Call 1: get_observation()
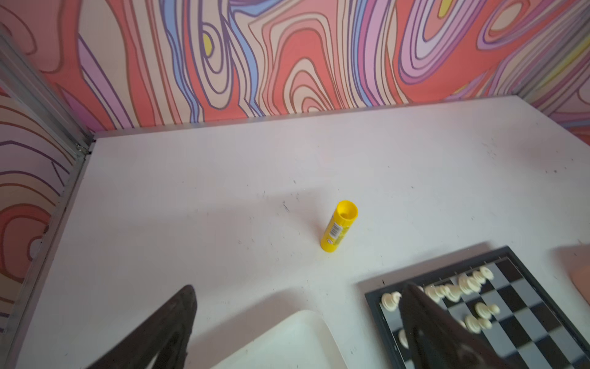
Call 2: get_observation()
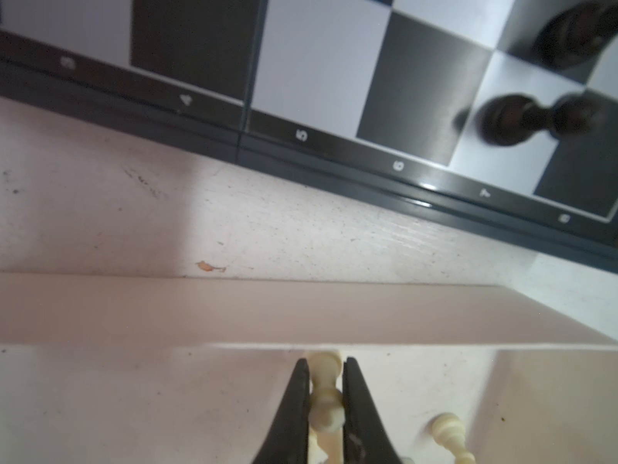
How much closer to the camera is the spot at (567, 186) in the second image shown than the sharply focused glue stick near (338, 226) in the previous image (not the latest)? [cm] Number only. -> 17.0
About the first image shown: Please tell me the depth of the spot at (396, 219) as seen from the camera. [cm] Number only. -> 34.7
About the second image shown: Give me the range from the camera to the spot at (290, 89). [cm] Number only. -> 6.4
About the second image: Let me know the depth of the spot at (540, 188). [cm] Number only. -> 7.1
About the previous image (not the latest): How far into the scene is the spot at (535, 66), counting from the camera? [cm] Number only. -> 62.3
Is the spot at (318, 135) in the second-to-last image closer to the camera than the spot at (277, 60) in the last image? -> No.
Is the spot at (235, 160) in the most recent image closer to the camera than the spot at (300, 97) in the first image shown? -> Yes.
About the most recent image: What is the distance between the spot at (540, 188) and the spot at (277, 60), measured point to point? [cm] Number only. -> 8.0
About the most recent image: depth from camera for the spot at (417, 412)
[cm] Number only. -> 12.3
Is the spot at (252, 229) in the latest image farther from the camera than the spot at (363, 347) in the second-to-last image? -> No.
